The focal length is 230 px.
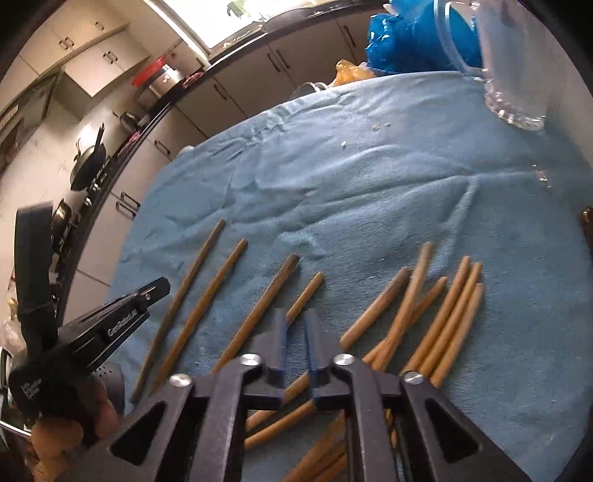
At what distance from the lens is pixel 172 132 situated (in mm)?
1105

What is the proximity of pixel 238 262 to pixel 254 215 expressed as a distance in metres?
0.05

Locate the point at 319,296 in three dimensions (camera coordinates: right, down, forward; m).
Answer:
(0.017, 0.025, 0.141)

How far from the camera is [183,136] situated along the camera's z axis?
1182 mm

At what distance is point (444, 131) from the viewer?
0.15m

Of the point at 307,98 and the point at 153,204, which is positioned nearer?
the point at 307,98

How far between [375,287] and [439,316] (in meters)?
0.04

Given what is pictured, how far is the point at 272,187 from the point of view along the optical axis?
20.8 centimetres

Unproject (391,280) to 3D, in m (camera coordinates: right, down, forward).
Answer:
(0.058, 0.014, 0.124)

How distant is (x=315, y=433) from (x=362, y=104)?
0.995ft

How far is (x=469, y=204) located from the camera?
11.5 cm

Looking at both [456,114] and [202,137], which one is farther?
[202,137]

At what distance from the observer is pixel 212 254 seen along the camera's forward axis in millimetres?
208

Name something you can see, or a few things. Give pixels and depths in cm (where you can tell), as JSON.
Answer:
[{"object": "blue towel", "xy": [371, 193], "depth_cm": 15.5}, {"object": "clear glass jar", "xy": [508, 74]}]

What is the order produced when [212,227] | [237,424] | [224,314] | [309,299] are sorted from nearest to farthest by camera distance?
[237,424] → [309,299] → [224,314] → [212,227]

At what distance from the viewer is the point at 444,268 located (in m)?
0.11

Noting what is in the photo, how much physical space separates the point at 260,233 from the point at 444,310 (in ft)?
0.49

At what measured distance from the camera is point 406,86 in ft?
0.63
